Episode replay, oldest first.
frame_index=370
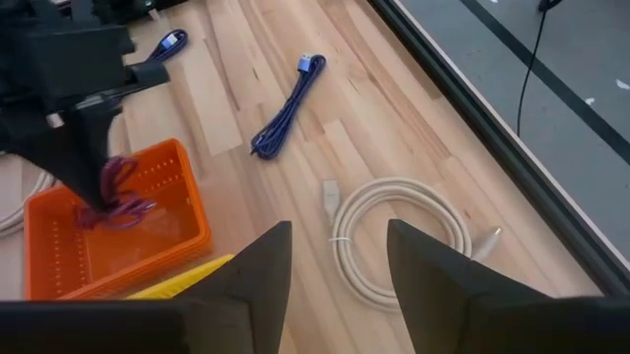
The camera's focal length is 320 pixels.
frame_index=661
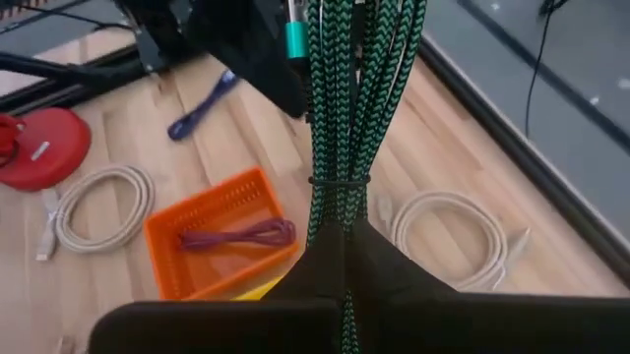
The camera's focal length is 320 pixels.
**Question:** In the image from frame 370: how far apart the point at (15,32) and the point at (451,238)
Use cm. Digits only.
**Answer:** 36.9

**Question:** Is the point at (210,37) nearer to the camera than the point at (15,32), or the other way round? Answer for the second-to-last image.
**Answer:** point at (15,32)

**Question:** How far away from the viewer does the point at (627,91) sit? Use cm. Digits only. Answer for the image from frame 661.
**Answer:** 139.3

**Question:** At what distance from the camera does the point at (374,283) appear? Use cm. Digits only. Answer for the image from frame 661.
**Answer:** 7.0

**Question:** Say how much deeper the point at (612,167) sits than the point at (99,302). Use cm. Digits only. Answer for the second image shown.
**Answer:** 85.3

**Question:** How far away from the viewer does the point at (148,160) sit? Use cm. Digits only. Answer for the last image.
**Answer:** 49.5

